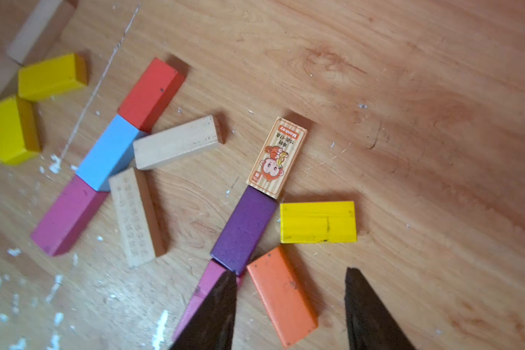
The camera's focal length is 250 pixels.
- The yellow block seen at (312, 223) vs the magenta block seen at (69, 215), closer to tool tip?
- the yellow block
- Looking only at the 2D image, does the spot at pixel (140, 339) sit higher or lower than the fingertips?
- lower
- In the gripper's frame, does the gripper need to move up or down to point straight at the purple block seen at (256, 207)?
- down
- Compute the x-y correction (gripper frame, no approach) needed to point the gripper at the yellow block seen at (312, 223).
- right by 1.5 centimetres; down by 5.4 centimetres
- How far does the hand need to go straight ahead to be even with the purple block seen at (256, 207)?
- 9.8 centimetres
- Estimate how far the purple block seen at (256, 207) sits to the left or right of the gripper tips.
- left by 3.1 centimetres
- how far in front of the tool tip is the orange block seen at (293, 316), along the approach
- 5.0 centimetres
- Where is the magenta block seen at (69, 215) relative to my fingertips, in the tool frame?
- left by 19.5 centimetres; down by 6.1 centimetres; forward by 10.3 centimetres
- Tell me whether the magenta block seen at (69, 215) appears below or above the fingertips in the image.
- above
